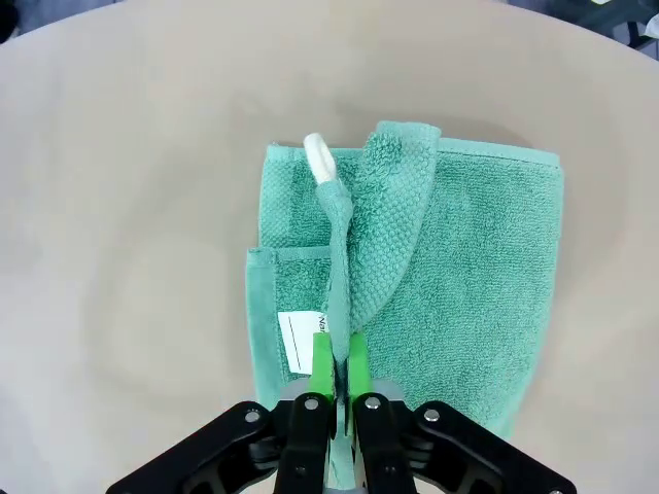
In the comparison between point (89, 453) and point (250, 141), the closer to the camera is point (250, 141).
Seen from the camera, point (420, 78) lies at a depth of 19.0 cm.
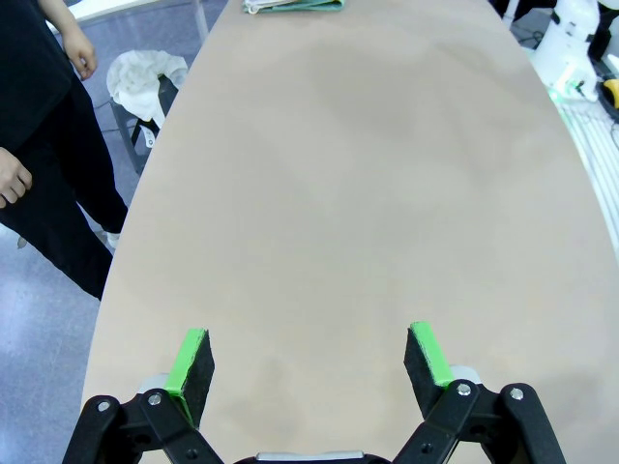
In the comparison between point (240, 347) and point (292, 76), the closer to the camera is point (240, 347).
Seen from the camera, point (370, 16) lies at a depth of 56.2 cm.
